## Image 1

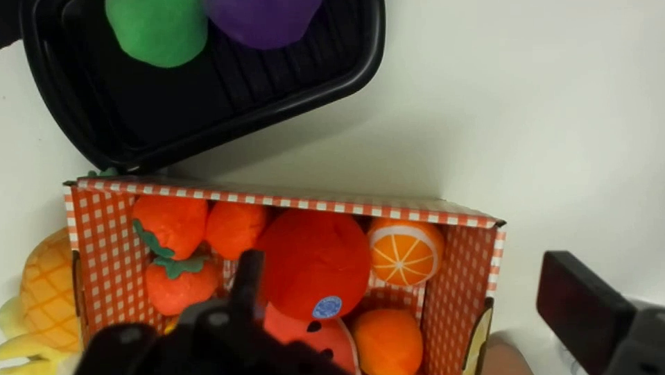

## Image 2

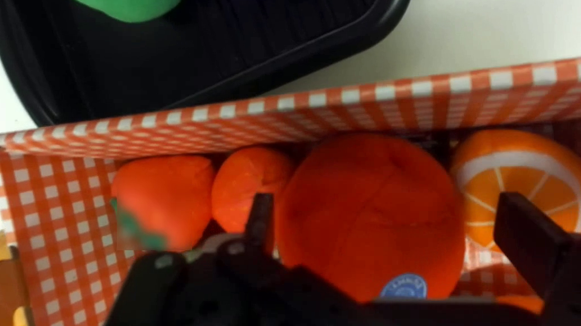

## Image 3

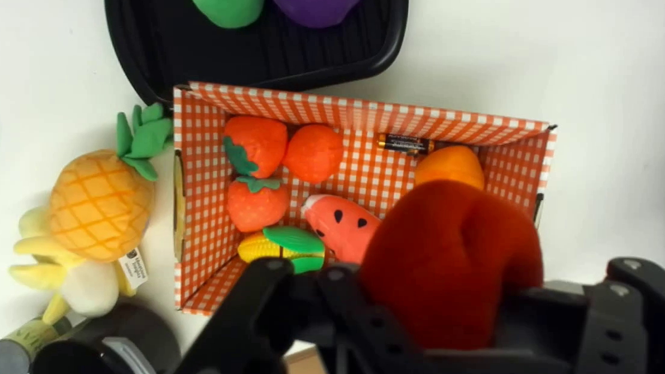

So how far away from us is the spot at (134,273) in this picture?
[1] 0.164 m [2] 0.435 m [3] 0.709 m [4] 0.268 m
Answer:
2
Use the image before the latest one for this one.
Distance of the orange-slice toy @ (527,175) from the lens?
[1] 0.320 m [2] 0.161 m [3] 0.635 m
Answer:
2
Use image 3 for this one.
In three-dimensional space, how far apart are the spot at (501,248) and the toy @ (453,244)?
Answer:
0.014 m.
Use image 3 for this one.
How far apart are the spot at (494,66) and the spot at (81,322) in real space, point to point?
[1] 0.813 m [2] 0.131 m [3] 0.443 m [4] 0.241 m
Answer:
3
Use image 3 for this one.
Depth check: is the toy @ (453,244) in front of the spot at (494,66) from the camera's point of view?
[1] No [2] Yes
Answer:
2
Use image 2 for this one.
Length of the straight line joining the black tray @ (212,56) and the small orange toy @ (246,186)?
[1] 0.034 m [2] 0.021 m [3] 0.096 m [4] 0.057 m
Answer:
3
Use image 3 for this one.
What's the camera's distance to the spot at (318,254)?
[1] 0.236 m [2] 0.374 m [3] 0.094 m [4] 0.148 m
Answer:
2
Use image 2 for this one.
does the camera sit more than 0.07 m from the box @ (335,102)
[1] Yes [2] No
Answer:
1
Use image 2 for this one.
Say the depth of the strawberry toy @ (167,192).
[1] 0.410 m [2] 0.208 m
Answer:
2
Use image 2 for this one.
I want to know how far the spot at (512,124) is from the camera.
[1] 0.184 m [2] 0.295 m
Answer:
1
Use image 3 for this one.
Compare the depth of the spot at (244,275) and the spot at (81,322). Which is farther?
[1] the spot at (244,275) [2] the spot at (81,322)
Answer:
2
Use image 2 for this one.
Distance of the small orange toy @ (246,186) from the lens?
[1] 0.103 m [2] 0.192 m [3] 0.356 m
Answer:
2
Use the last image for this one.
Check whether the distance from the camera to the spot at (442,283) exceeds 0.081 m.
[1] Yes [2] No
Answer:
1
